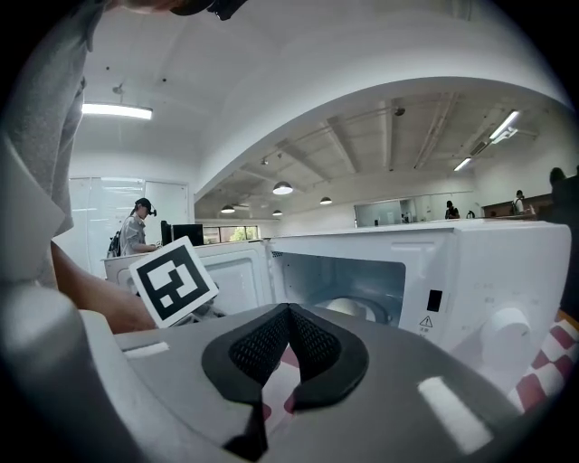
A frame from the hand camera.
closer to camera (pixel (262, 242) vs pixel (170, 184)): pixel (262, 242)
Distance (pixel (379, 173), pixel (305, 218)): 3.38 meters
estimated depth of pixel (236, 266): 0.29 meters
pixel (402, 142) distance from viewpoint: 2.85 meters
